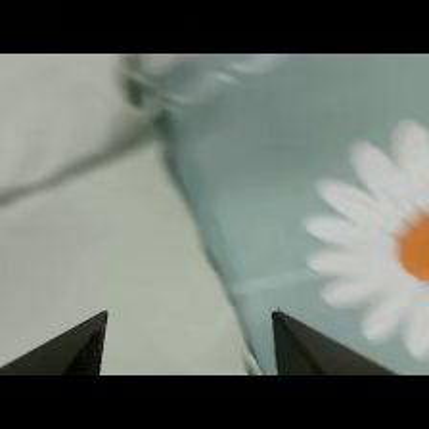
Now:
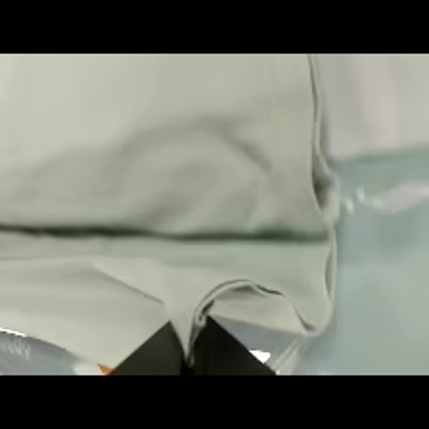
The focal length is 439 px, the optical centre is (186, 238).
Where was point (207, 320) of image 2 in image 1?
on the gripper
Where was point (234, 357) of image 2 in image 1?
on the gripper
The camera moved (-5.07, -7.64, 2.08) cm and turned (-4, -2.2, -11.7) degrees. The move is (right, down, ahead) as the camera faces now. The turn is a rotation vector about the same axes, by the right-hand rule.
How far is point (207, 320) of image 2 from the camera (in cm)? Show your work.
In image 1: it moves with the camera, so can't triangulate
Estimated depth ≈ 18.2 cm
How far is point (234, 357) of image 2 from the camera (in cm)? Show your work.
In image 1: it moves with the camera, so can't triangulate
Estimated depth ≈ 14.4 cm
